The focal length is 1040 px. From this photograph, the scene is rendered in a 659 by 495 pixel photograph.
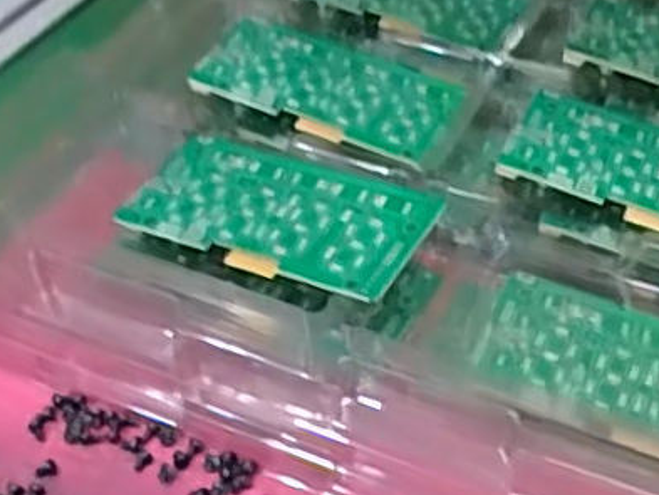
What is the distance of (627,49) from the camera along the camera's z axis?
1.254 ft

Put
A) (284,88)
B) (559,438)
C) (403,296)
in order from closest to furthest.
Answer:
(559,438) → (403,296) → (284,88)

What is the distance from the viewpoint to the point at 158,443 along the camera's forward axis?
0.314 m

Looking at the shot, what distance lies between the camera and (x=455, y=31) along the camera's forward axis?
406 mm

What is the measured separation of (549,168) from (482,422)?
0.300ft

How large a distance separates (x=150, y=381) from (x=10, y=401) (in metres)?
0.045

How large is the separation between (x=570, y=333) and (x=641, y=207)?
0.049 m

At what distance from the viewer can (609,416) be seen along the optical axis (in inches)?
11.30

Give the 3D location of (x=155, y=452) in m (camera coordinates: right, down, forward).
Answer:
(-0.052, 0.061, 0.312)

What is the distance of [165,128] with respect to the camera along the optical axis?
0.364 meters

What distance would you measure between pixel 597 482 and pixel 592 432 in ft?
0.047

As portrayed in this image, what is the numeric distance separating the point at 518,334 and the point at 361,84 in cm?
12.0

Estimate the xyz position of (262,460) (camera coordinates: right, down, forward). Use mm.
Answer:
(-20, 64, 308)

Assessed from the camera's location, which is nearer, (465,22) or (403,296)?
(403,296)

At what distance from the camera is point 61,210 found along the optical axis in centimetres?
36.7

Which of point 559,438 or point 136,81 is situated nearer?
point 559,438

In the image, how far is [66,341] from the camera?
13.10 inches

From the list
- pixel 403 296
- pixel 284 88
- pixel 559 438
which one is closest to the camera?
pixel 559 438

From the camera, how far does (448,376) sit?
295 millimetres

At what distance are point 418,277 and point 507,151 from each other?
0.166 feet

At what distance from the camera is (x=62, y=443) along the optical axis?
31.8cm

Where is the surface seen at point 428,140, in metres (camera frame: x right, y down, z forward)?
(0.034, -0.037, 0.361)

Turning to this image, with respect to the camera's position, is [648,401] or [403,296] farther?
[403,296]
